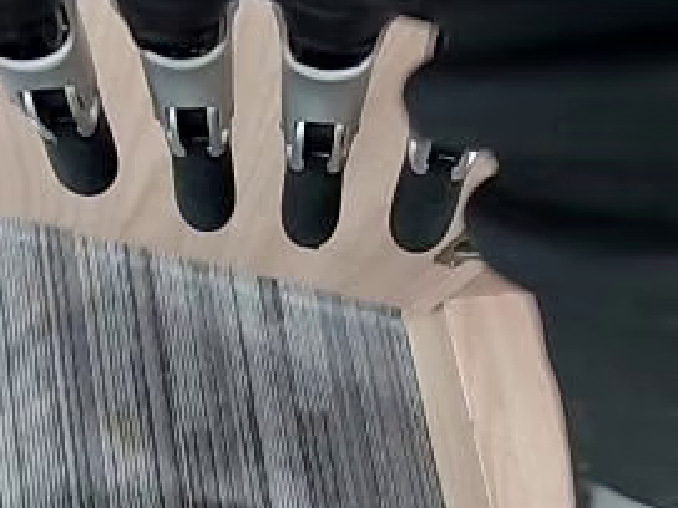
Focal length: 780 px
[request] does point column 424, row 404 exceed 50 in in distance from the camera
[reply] No.
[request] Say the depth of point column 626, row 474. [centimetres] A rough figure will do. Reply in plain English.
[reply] The distance from the camera to point column 626, row 474 is 7 cm.
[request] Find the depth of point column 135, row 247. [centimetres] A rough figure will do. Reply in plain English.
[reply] Point column 135, row 247 sits 60 cm from the camera.
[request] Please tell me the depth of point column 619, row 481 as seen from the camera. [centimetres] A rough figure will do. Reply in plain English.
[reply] From where the picture was taken, point column 619, row 481 is about 7 cm away.
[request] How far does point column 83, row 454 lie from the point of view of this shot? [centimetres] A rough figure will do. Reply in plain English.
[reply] The distance from the camera to point column 83, row 454 is 53 cm.
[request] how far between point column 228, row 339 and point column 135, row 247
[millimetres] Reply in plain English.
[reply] Going straight from point column 228, row 339 to point column 135, row 247 covers 100 mm.
